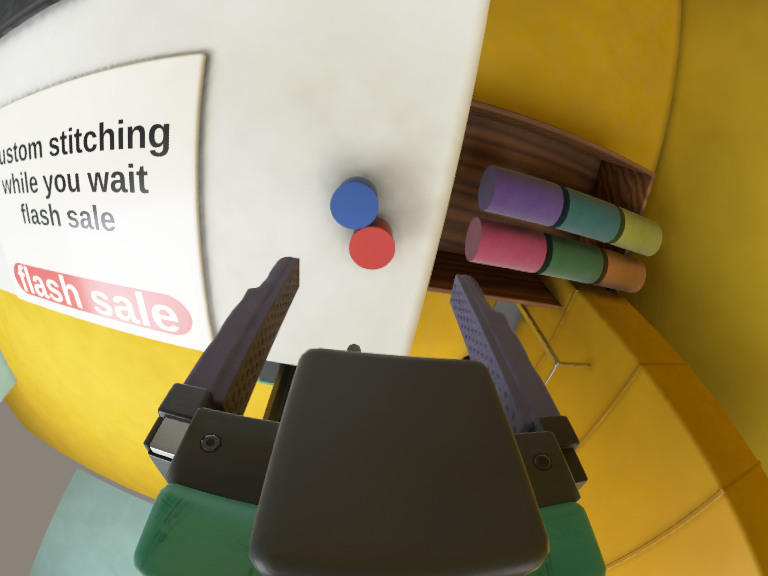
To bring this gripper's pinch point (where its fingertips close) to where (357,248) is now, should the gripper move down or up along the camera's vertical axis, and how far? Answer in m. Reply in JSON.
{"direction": "up", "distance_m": 0.025}

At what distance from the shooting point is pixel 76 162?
205 millimetres

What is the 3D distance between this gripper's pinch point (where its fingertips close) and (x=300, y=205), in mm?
122

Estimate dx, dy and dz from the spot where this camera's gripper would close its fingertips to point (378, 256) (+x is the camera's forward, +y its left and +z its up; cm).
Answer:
(7.0, 0.0, 1.9)

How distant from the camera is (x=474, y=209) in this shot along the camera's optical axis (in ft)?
3.23

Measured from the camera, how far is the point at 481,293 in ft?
0.49

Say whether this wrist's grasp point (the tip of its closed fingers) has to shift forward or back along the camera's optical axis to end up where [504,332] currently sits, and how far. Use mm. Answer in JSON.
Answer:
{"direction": "back", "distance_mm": 49}

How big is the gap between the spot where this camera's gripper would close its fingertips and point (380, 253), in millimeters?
72

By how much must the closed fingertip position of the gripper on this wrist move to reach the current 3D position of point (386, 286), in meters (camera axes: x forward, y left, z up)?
(0.121, -0.006, -0.003)

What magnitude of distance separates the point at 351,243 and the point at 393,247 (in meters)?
0.03

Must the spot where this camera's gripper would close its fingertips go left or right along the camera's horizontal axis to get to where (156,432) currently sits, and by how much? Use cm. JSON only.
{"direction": "left", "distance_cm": 5.0}

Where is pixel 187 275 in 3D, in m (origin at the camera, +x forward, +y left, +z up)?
(0.272, 0.189, 0.012)

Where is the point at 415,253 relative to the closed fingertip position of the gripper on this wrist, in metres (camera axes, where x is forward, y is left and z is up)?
(0.105, -0.031, 0.025)

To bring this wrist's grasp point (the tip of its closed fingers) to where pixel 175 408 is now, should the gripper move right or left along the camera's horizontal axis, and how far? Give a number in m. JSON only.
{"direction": "left", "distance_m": 0.047}

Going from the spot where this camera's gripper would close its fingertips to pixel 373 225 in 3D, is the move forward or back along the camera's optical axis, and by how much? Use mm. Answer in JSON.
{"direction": "forward", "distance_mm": 61}

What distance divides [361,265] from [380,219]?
0.134 ft

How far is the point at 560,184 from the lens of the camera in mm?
935

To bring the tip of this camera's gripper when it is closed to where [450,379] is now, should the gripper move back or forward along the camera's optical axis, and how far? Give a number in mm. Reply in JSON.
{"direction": "back", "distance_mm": 122}

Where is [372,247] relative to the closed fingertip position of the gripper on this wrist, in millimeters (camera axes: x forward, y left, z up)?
(66, 5, 25)

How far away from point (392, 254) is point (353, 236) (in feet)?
0.10
